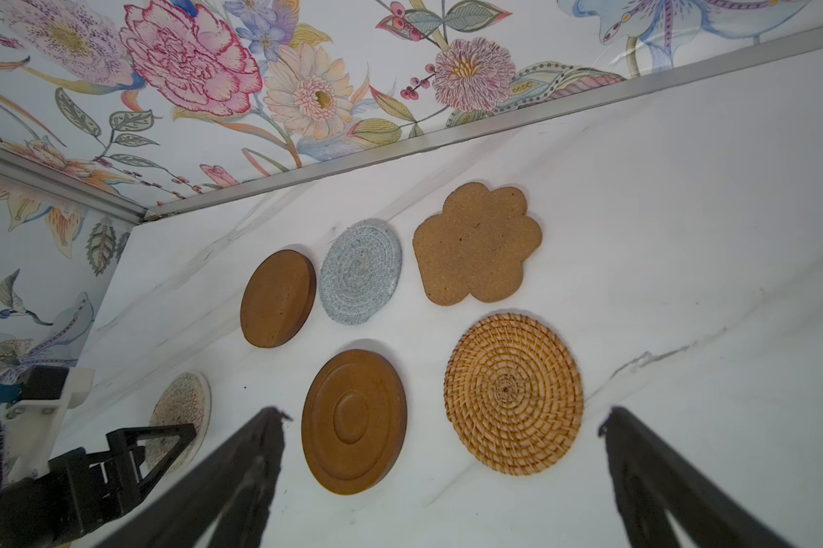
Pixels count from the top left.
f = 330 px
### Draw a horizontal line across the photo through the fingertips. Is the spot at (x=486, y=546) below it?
yes

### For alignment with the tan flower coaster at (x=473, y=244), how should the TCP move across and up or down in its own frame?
0.03 m to the right / 0.05 m down

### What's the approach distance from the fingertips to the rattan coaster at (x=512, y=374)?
0.12 m

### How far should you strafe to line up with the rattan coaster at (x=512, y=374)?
0.05 m to the right

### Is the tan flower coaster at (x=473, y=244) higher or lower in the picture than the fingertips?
higher

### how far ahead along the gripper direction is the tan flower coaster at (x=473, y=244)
0.21 m

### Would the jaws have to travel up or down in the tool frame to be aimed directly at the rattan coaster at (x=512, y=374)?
down

